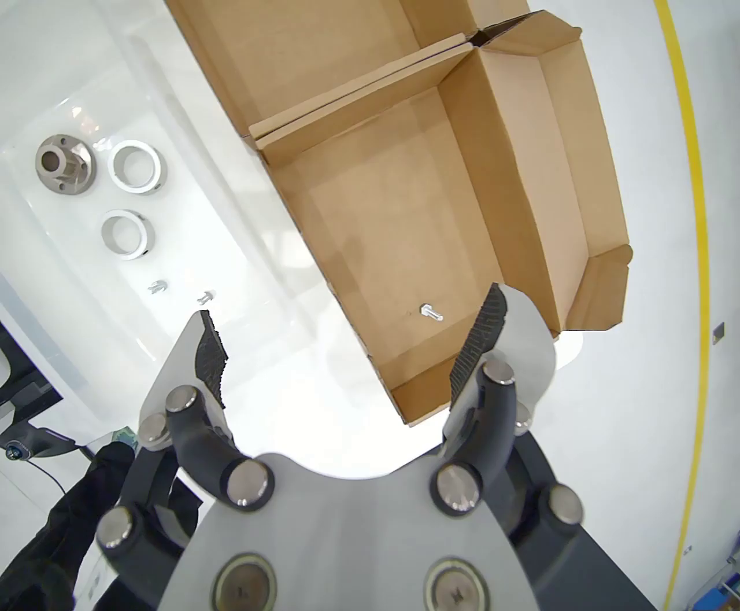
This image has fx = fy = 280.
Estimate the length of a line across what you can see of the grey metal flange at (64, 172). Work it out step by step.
True size ≈ 5.5 cm
Edges: (62, 194), (69, 135)
Size in pixels = √((69 − 62)² + (194 − 135)²) = 59 px
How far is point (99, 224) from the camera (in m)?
0.259
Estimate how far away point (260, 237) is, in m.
0.298
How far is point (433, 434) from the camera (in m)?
0.398
